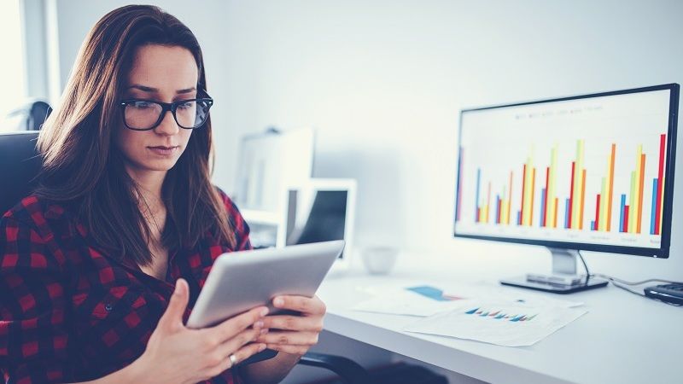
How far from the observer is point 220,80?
2506 millimetres

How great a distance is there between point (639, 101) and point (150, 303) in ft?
3.44

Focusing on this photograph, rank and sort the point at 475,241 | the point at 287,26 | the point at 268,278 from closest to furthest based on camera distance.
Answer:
the point at 268,278
the point at 475,241
the point at 287,26

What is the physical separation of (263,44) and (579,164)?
159 centimetres

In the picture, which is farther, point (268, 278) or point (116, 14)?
point (116, 14)

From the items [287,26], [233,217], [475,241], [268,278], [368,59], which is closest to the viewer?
[268,278]

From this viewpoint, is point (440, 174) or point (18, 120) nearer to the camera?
point (18, 120)

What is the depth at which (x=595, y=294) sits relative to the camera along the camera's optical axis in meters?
1.15

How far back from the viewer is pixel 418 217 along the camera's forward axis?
5.60 feet

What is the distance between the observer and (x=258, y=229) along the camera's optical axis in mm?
2039

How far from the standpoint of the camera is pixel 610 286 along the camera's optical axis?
4.10 feet

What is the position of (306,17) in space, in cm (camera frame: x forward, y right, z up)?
(209, -15, 72)

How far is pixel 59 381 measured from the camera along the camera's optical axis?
747mm

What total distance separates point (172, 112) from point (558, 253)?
964 millimetres

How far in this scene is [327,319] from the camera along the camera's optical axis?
1.00m

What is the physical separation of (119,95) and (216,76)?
5.48 ft

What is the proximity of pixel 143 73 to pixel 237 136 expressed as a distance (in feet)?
5.37

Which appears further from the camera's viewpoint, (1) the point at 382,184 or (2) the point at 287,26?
(2) the point at 287,26

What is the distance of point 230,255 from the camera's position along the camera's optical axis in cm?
60

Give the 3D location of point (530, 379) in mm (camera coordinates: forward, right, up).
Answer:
(673, 251, -248)

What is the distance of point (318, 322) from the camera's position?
2.64 feet

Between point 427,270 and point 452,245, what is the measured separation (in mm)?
168

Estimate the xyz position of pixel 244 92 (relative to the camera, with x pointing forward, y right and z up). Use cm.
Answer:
(244, -47, 48)
